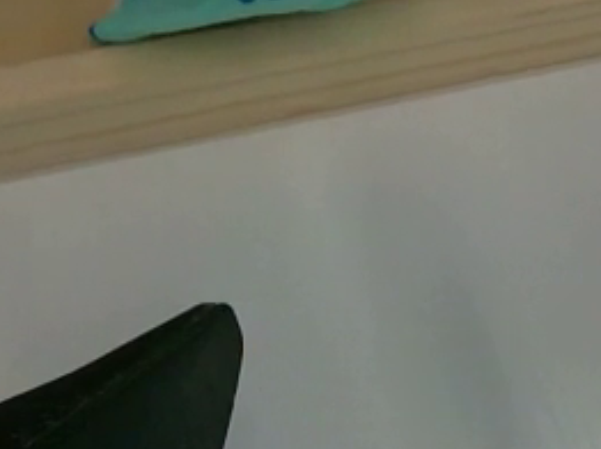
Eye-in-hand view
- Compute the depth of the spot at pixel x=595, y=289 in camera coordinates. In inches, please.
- approximately 13.3 in
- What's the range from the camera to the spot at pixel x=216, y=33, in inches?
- approximately 12.3 in
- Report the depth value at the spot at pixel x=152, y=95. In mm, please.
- approximately 317 mm
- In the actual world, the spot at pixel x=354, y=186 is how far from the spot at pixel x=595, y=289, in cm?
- approximately 10.3 cm
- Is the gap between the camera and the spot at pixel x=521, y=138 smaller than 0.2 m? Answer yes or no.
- no
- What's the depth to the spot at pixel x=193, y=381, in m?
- approximately 0.136 m
